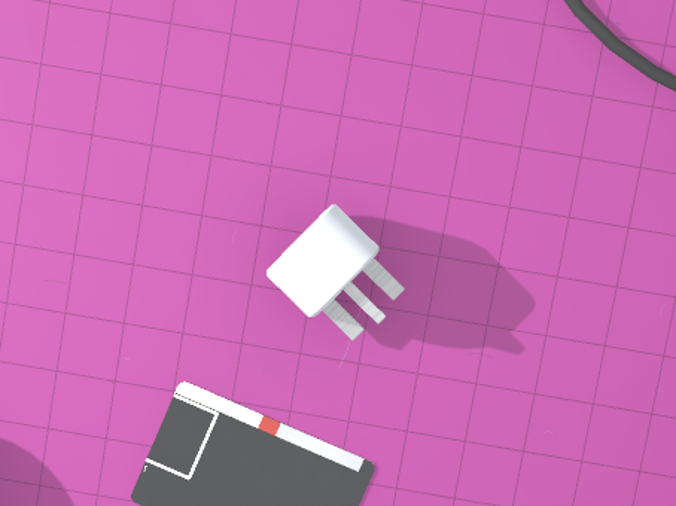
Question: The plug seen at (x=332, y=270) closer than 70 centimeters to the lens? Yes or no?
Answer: yes

